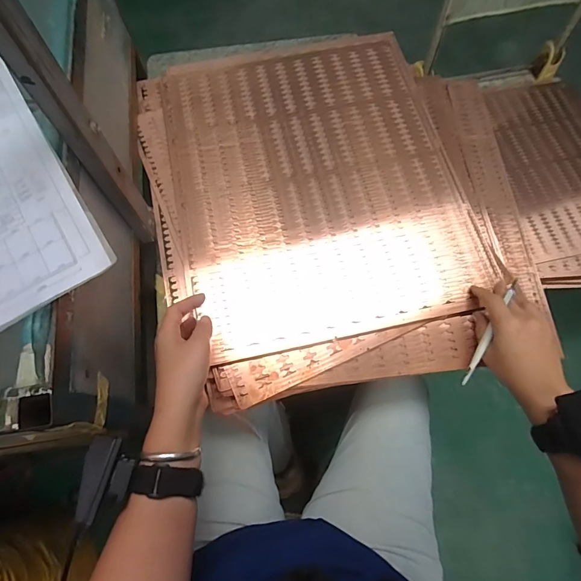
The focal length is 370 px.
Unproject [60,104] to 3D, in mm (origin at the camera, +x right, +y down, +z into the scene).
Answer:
(-196, -158, 317)

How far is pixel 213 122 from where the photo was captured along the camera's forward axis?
1.933ft

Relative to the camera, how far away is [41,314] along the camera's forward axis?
0.294 metres

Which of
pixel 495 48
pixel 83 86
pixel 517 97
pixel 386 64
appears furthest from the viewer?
pixel 495 48

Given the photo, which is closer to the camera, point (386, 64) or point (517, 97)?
point (386, 64)

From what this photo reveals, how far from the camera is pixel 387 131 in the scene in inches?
22.89

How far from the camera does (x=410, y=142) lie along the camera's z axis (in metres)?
0.571

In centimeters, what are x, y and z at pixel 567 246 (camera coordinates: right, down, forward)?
(61.6, -9.9, 82.9)

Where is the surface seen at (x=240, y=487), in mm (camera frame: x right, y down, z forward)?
(-68, 269, 508)

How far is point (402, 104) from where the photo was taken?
0.600 m

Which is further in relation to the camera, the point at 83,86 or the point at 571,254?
the point at 571,254

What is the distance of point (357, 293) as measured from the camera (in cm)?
49.1

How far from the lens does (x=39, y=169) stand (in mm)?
333

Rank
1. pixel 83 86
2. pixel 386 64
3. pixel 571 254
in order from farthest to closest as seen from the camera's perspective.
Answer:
pixel 571 254, pixel 386 64, pixel 83 86

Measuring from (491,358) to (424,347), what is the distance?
3.12 inches

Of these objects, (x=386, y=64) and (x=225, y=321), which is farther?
(x=386, y=64)

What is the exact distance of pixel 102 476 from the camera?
0.309 meters

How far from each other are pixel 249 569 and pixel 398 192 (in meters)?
0.498

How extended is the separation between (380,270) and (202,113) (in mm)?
375

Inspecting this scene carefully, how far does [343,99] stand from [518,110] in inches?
25.14

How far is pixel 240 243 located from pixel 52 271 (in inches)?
10.06

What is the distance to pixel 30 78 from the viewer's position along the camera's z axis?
0.290m

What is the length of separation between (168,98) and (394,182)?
389 mm
